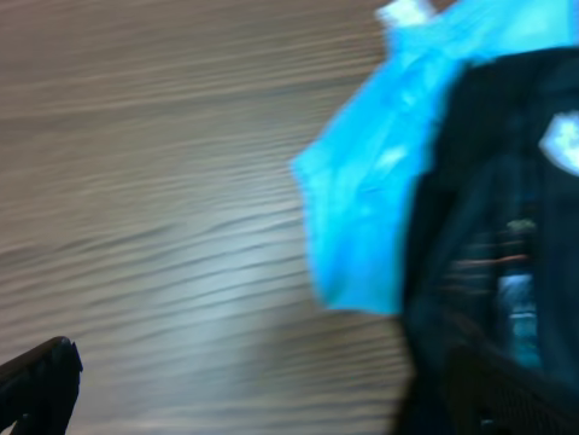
Looking through the camera, point (545, 51) is about 256 millimeters away.
The distance from the camera to point (265, 28) is 280 millimeters.
Measured in 3D, the distance from point (420, 262) to point (545, 51) is 155 millimeters.
The range from the camera to point (99, 24) is 283 millimeters.
Point (547, 23) is at a depth of 265 millimeters.
Point (420, 262) is at a depth of 248 millimeters.
Between point (265, 28) and point (99, 24), the distance is 127 millimeters.
